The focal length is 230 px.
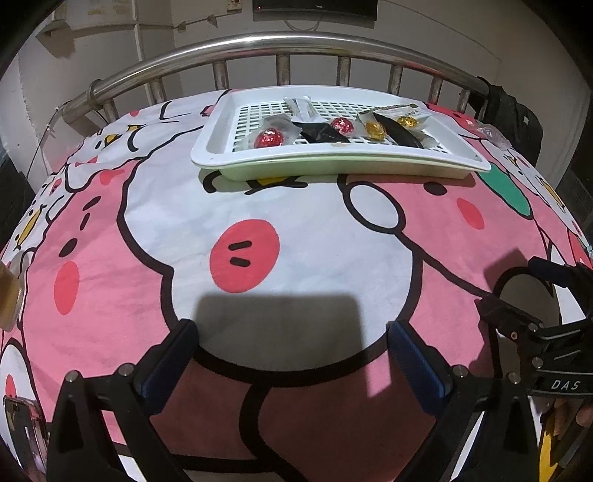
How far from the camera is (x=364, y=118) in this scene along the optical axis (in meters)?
0.23

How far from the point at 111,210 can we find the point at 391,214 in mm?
246

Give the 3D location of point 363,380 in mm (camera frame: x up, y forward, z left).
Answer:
(-60, 95, -34)

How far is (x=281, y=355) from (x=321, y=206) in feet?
0.36

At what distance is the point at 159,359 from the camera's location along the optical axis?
0.07 m

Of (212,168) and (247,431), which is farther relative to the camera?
(212,168)

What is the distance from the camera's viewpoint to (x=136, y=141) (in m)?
0.26

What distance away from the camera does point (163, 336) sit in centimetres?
10.7

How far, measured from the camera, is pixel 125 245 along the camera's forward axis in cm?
14.0

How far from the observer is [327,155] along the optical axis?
0.496 feet

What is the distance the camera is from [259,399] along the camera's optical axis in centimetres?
9.0

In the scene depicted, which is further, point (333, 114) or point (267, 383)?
point (333, 114)

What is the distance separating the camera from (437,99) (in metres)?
0.43

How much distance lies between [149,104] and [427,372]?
60.4 cm

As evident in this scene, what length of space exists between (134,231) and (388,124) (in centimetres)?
27.5

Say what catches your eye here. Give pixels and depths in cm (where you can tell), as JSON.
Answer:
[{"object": "cartoon-print blanket", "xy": [297, 241], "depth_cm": 14.6}, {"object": "metal bed rail", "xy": [297, 41]}, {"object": "white slotted tray", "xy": [334, 158], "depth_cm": 15.4}]

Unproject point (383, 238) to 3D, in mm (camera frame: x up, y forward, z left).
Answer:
(12, 149, -63)

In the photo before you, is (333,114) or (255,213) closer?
(255,213)
